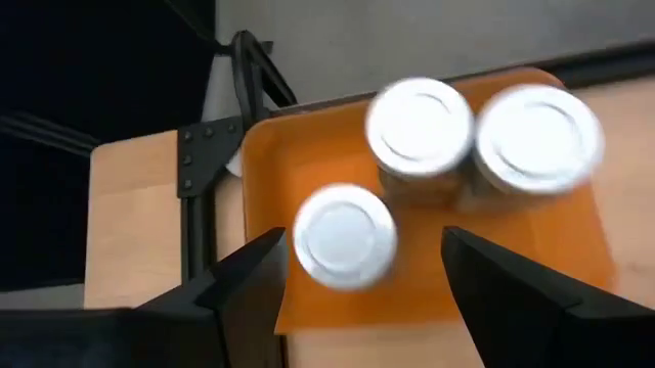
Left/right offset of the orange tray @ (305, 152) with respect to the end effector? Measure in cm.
Looks like 2.9 cm left.

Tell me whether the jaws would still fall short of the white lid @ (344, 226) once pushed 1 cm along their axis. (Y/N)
Y

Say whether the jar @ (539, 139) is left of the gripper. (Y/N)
N

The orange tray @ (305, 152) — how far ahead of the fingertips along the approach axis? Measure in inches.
Something like 5.9 in.

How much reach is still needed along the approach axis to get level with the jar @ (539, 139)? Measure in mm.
Around 33 mm forward.

